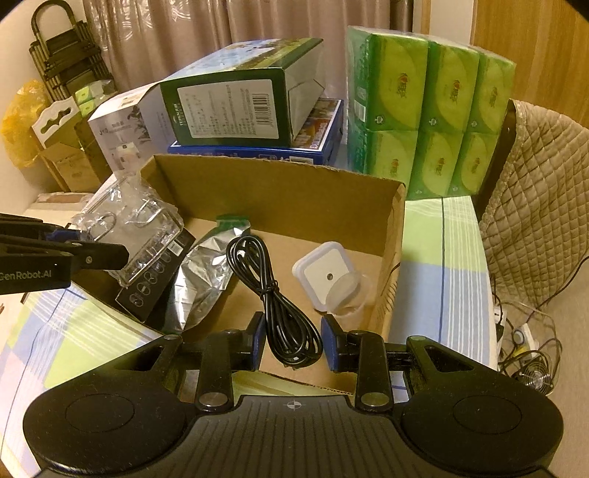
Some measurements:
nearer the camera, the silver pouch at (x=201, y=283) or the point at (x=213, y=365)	the point at (x=213, y=365)
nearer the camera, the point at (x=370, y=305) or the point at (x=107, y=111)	the point at (x=370, y=305)
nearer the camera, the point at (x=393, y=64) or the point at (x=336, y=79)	the point at (x=393, y=64)
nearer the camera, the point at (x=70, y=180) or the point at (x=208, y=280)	the point at (x=208, y=280)
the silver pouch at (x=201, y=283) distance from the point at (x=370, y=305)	20.6cm
